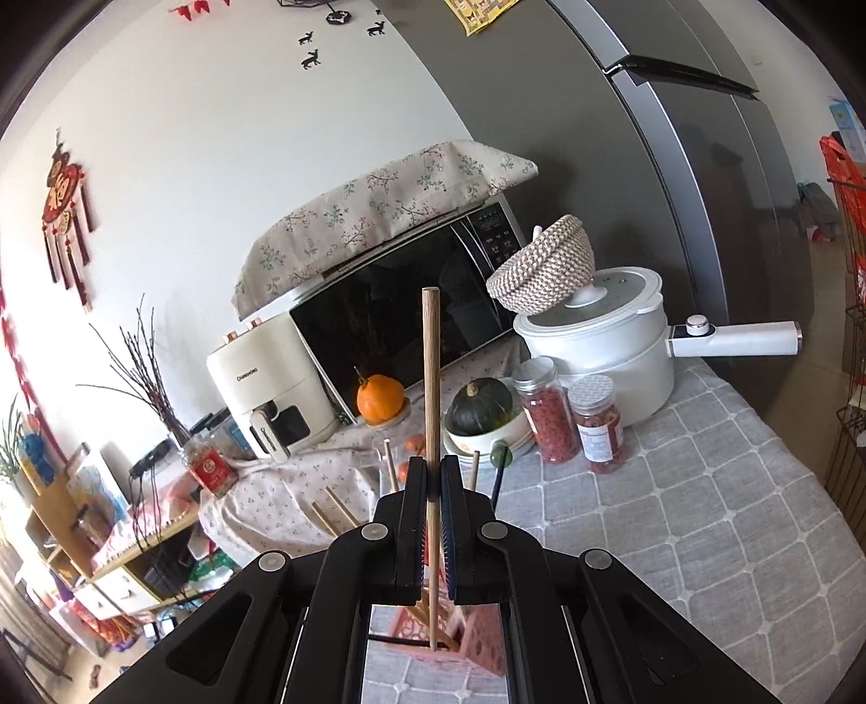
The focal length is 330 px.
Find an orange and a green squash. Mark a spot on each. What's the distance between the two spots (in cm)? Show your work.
Orange: pixel (379, 398), depth ≈ 51.0 cm
Green squash: pixel (482, 401), depth ≈ 50.0 cm
Difference in the image plane ≈ 15.7 cm
Depth difference = 51.0 − 50.0 = 1.0 cm
Distance = √(difference in the image plane² + depth difference²) = √(15.7² + 1.0²) = 15.7 cm
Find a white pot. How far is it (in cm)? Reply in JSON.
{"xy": [601, 347], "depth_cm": 36.3}
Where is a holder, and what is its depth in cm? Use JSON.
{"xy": [482, 645], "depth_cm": 21.0}
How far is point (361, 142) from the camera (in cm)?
74.5
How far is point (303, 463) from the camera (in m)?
0.643
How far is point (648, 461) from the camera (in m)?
0.355
